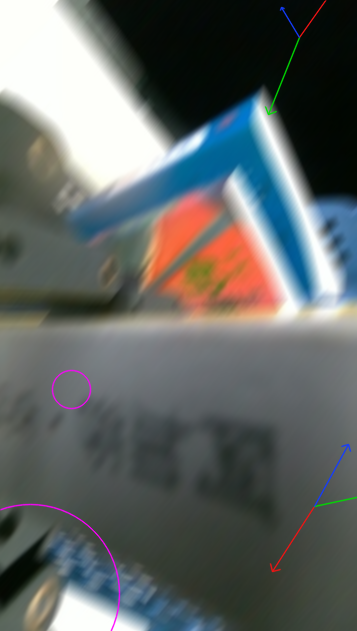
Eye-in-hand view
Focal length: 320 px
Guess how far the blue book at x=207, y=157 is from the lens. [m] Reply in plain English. That's 0.192 meters.
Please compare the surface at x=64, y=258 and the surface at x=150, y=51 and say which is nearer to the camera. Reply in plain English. The surface at x=64, y=258 is nearer the lens.
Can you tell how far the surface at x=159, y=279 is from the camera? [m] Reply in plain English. 0.189 meters or so.
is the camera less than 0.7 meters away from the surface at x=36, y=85 Yes.
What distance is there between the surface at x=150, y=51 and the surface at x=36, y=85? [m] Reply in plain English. About 0.321 meters, straight-line.
